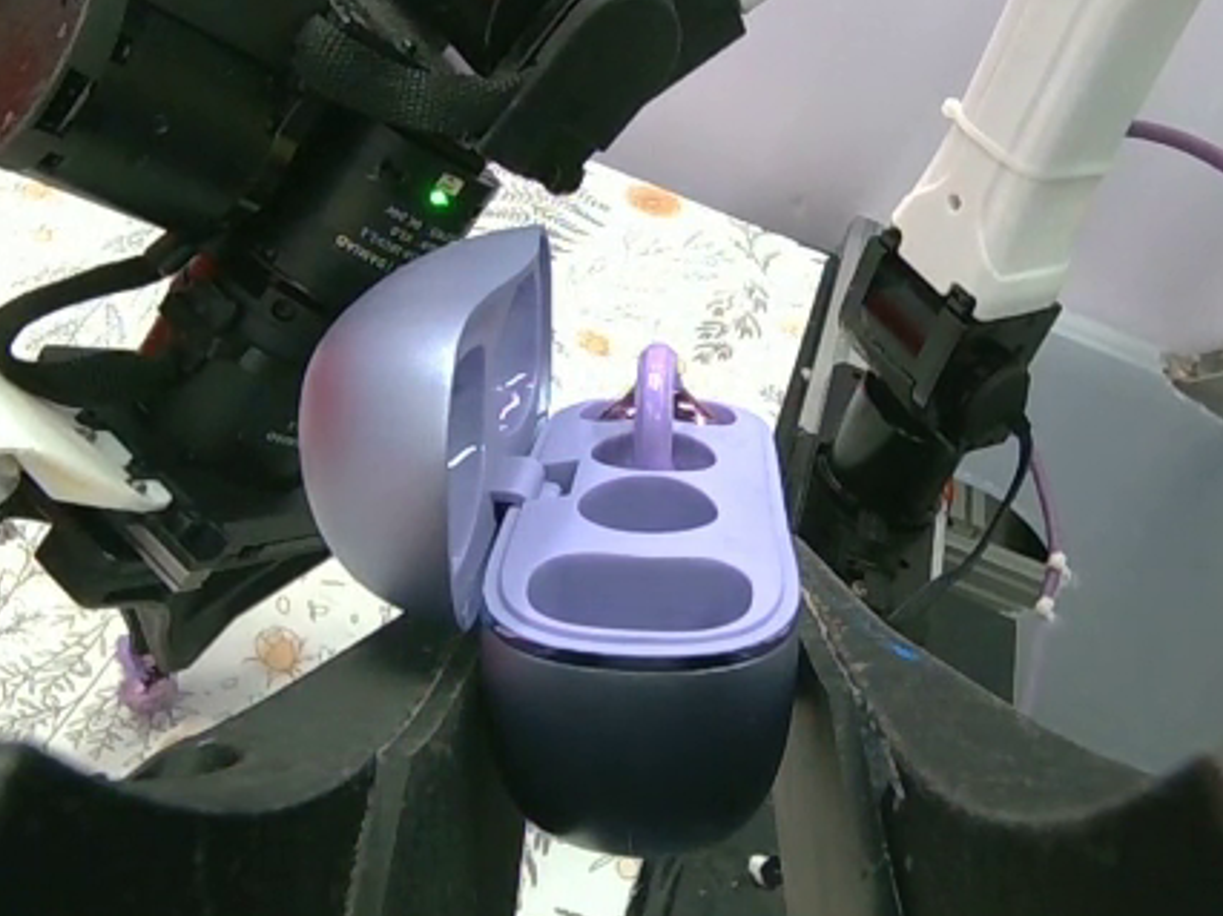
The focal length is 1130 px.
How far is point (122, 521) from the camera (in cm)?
27.3
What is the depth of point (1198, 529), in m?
0.653
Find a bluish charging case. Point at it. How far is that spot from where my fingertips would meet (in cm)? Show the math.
Where the fingertips would meet: pixel (650, 554), depth: about 14.9 cm
Bluish charging case: pixel (621, 572), depth: about 9.5 cm
Ahead = object depth - fingertip depth = 9.5 - 14.9 = -5.4 cm
Right of the fingertips: about -0.2 cm
Down from the fingertips: about -0.5 cm
Distance = sqrt(ahead^2 + right^2 + down^2) = sqrt((-5.4)^2 + (-0.2)^2 + (-0.5)^2) = 5.4 cm
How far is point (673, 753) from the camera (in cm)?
8.7
